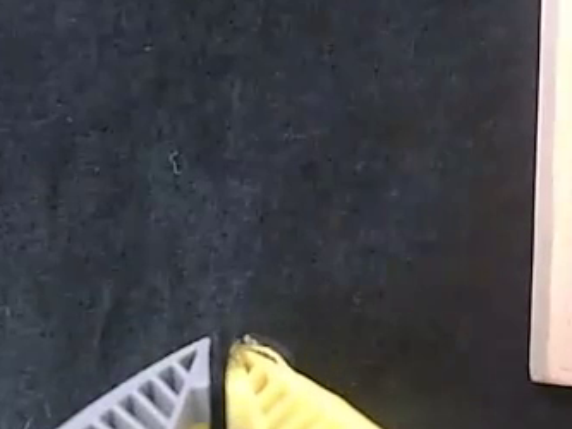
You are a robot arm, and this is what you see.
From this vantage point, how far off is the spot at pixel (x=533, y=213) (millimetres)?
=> 140 millimetres
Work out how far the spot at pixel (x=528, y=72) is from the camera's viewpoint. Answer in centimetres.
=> 14.3 centimetres
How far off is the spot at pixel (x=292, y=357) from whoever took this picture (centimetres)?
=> 13.5 centimetres
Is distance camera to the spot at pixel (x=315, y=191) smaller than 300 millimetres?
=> yep
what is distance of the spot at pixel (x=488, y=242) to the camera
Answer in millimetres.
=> 139 millimetres
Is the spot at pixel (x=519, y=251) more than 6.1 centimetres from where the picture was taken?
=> yep
